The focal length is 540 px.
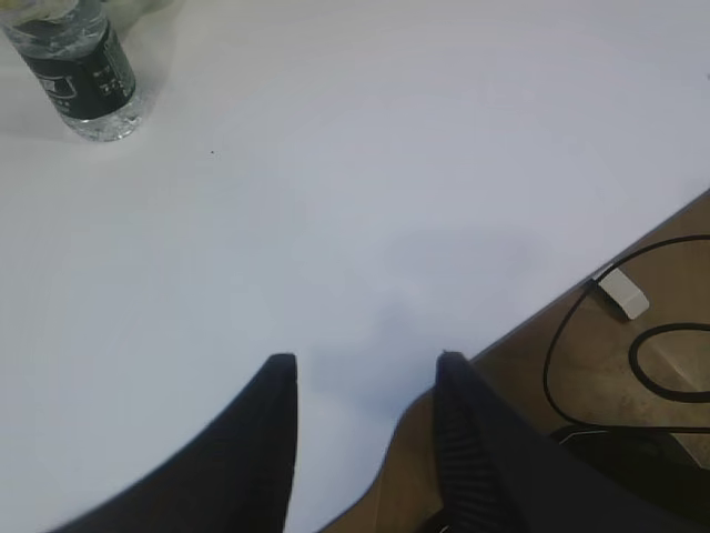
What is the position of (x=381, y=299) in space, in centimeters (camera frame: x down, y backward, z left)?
(3.3, -35.0, -1.6)

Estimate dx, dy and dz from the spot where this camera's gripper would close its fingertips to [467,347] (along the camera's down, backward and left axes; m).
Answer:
(0.029, -0.214, -0.066)

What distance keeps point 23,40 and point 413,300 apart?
0.939 ft

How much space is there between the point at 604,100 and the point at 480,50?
106 mm

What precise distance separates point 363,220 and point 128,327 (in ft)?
0.55

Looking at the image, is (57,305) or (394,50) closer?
(57,305)

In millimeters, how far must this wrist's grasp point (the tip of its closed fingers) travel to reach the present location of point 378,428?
205

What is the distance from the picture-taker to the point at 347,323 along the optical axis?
34.2 cm

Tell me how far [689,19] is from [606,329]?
0.75 metres

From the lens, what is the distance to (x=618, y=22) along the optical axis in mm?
473

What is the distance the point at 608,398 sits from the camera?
1041 millimetres

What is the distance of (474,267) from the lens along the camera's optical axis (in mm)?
360

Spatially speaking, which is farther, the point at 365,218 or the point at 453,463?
the point at 365,218

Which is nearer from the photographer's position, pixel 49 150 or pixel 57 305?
pixel 57 305

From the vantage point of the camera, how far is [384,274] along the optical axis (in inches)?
14.10

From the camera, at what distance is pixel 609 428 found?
0.95 meters

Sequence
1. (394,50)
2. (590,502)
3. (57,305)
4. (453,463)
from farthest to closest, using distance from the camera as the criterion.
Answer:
(394,50), (57,305), (453,463), (590,502)

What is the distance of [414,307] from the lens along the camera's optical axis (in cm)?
34.7

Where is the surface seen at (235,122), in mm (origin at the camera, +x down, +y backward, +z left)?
(-96, -421, 92)

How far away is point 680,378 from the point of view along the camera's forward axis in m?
1.08

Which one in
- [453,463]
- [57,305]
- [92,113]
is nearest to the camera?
[453,463]

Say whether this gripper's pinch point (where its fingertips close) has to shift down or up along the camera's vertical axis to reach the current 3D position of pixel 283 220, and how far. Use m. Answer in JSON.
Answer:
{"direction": "up", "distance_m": 0.051}

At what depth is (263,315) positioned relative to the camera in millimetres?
345

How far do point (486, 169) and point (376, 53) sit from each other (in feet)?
0.47

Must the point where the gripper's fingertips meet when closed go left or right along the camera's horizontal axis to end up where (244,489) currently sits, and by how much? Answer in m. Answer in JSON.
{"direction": "left", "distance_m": 0.017}

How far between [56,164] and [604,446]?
34.93 inches

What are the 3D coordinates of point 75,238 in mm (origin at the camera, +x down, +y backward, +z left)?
(-6, -373, 190)
